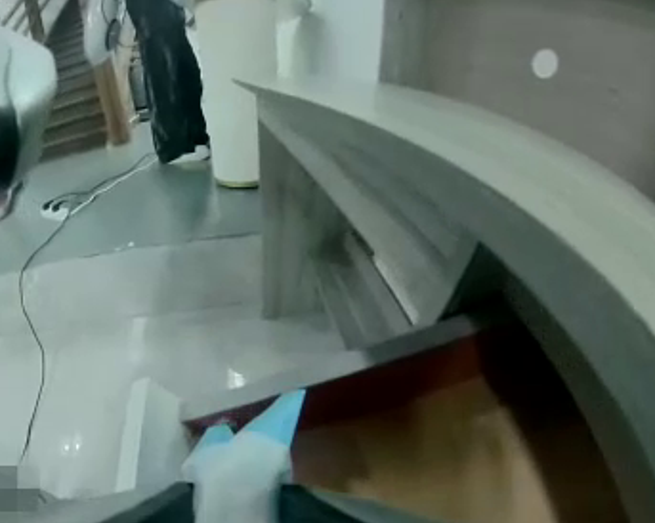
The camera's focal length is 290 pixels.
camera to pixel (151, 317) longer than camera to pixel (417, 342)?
yes
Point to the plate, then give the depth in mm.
not in view
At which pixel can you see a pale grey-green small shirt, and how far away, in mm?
pale grey-green small shirt not visible
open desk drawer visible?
yes
